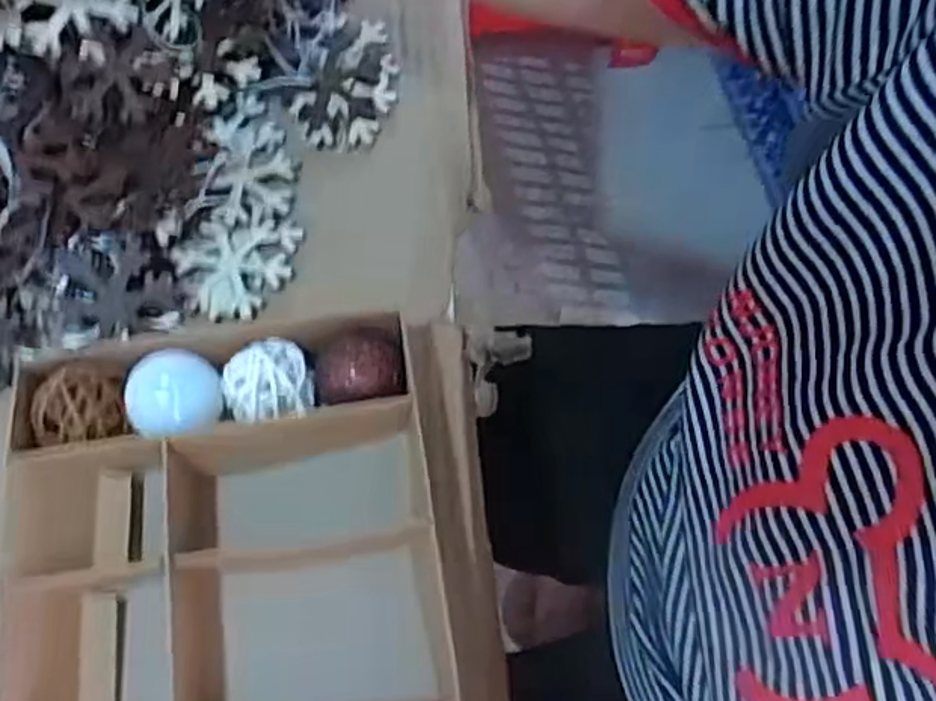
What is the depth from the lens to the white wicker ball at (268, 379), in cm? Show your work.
Edge pixels: (221, 383), (314, 383)
Real span across the view ≈ 4.0 cm
Apparent span = 314 − 221 = 93 px
Focal length ≈ 860 px
Distance = focal length × real span ÷ apparent span = 860 × 4.0 ÷ 93 = 37.0 cm
